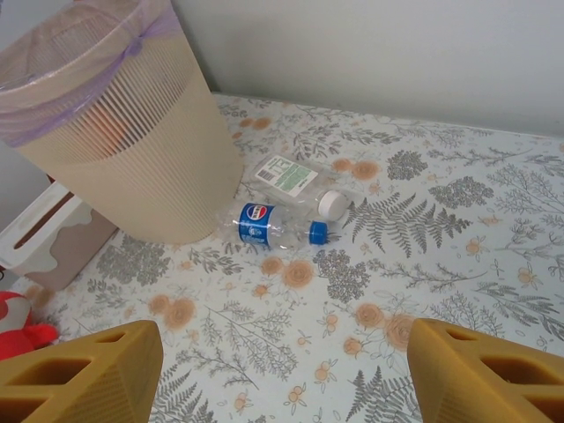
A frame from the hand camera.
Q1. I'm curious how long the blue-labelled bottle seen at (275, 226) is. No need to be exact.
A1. 15 centimeters.

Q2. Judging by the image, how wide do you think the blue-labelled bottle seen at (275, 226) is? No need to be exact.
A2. 6 centimeters.

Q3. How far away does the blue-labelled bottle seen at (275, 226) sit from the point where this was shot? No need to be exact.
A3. 45 centimeters.

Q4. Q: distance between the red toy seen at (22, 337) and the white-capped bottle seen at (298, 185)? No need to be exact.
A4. 44 centimeters.

